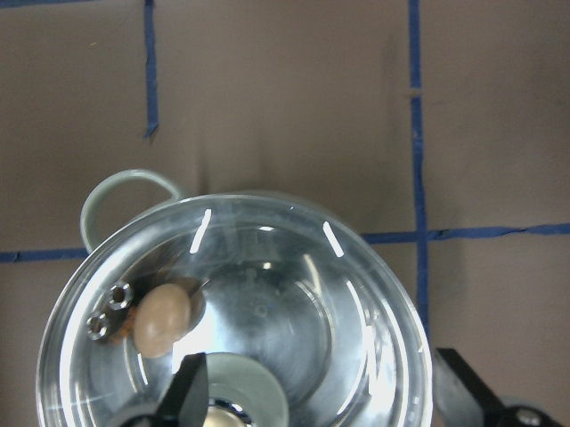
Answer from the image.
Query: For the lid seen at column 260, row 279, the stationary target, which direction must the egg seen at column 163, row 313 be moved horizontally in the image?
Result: Right.
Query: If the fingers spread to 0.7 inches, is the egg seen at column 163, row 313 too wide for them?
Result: Yes.
